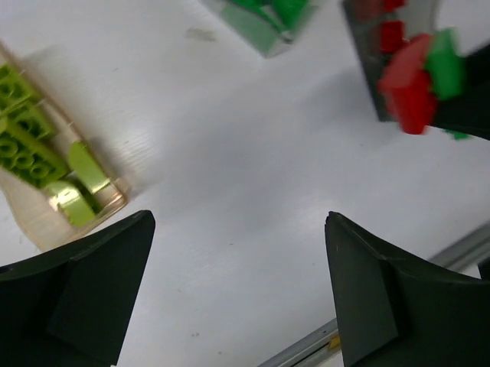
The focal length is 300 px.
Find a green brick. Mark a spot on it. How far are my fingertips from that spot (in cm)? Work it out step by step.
Where the fingertips would meet: pixel (232, 219), depth: about 14.9 cm
Green brick: pixel (26, 157), depth: about 25.8 cm
Ahead = object depth - fingertip depth = 25.8 - 14.9 = 10.9 cm
Right of the fingertips: about -18.3 cm
Down from the fingertips: about -4.2 cm
Total distance = sqrt(ahead^2 + right^2 + down^2) = sqrt(10.9^2 + (-18.3)^2 + (-4.2)^2) = 21.7 cm
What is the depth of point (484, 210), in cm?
43.8
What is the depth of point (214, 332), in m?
0.36
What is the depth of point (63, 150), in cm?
29.4
